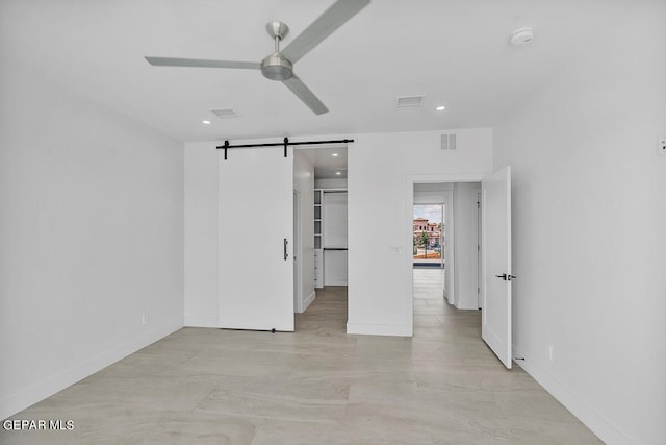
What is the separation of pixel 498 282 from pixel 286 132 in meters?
3.10

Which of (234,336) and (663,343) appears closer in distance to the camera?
(663,343)

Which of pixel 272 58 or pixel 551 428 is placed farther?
pixel 551 428

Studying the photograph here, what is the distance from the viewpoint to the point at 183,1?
1681mm

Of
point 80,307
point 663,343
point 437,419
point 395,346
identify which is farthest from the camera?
point 395,346

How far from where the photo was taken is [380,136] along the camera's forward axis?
13.1ft

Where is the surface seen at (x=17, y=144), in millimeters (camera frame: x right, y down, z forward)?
(-2458, -607, 2348)

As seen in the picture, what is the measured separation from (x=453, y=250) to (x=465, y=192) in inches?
42.9

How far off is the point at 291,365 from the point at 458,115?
325 cm

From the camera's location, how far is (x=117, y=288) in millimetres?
3252

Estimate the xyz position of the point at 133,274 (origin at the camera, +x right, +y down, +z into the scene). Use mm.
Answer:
(-2300, 601, 3482)

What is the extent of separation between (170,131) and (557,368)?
4828 millimetres

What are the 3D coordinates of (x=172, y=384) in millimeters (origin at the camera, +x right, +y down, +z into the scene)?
(-1460, 1465, 2740)

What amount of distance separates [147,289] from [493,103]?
14.6 feet

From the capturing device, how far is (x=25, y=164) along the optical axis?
7.88ft

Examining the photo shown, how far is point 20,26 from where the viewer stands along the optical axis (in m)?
1.89

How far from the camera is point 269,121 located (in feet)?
11.7

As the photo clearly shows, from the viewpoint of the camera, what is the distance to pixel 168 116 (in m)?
3.38

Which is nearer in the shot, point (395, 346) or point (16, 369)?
point (16, 369)

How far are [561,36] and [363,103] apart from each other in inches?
63.0

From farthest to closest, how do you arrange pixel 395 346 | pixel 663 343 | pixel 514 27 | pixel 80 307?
pixel 395 346 → pixel 80 307 → pixel 514 27 → pixel 663 343

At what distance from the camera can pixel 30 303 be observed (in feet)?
7.95

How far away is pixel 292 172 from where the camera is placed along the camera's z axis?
4.15 m
